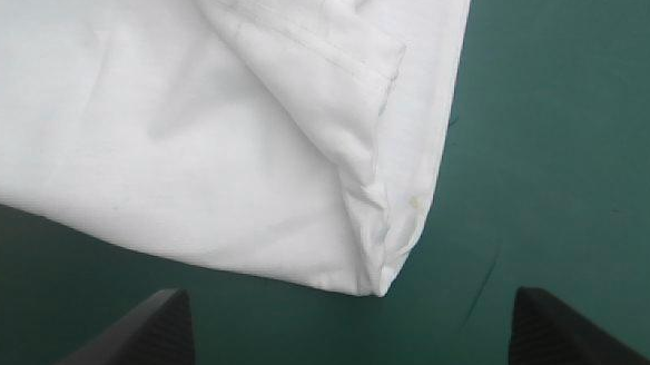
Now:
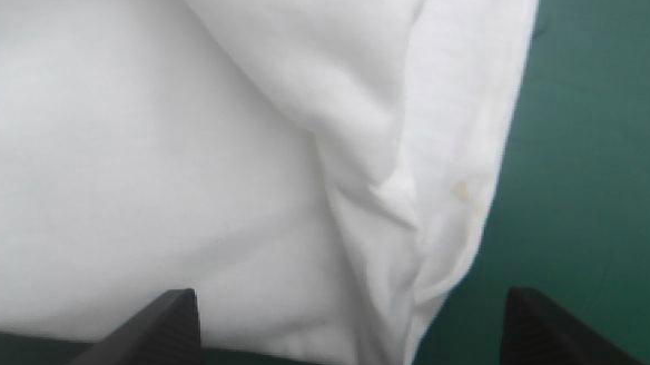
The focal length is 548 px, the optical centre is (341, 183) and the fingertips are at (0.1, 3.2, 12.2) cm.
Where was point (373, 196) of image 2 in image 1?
[363, 191]
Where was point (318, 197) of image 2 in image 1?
[339, 199]
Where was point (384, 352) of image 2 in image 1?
[369, 278]
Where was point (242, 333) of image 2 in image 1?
[297, 271]
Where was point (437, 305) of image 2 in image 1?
[401, 261]
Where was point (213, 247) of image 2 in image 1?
[286, 223]
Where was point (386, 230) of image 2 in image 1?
[370, 210]
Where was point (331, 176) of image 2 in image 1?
[346, 188]
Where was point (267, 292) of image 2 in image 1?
[311, 249]
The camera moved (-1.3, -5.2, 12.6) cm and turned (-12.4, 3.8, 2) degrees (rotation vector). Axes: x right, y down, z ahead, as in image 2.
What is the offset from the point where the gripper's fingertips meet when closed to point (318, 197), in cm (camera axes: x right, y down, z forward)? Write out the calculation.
Match in image 1: (339, 199)
Lens distortion: small
Without the rotation = (339, 199) rotated by (12.4, -3.8, -2) degrees = (301, 80)
Parallax in y = 80 - 197 = -117 px
Pixels from centre = 80 - 183 = -103 px
Depth = (focal length × move down - pixels from centre × move ahead) / parallax = (548 × (-5.2) - (-103) × 12.6) / (-117) = (-2849.6 - (-1297.8)) / (-117) = -1551.8 / (-117) = 13.3 cm
Right of the camera = (x - centre x) × depth / focal length = (318 - 341) × 13.3 / 548 = -0.6 cm
Down from the camera = (y - centre y) × depth / focal length = (197 - 183) × 13.3 / 548 = 0.3 cm
From the fingertips = (right, down, depth) - fingertips = (-0.6, 0.3, 13.3) - (0.1, 3.2, 12.2) = (-0.7, -2.9, 1.1) cm
Is that point where the fingertips would close? no
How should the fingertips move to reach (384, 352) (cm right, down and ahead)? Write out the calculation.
Match in image 1: (369, 278)
Lens distortion: small
Without the rotation = (369, 278) rotated by (12.4, -3.8, -2) degrees = (334, 158)
Parallax in y = 158 - 352 = -194 px
Pixels from centre = 158 - 183 = -25 px
Depth = (focal length × move down - pixels from centre × move ahead) / parallax = (548 × (-5.2) - (-25) × 12.6) / (-194) = (-2849.6 - (-315)) / (-194) = -2534.6 / (-194) = 13.1 cm
Right of the camera = (x - centre x) × depth / focal length = (384 - 341) × 13.1 / 548 = 1.0 cm
Down from the camera = (y - centre y) × depth / focal length = (352 - 183) × 13.1 / 548 = 4.0 cm
From the fingertips = (right, down, depth) - fingertips = (1.0, 4.0, 13.1) - (0.1, 3.2, 12.2) = (0.9, 0.8, 0.9) cm
Is that point where the fingertips would close? maybe
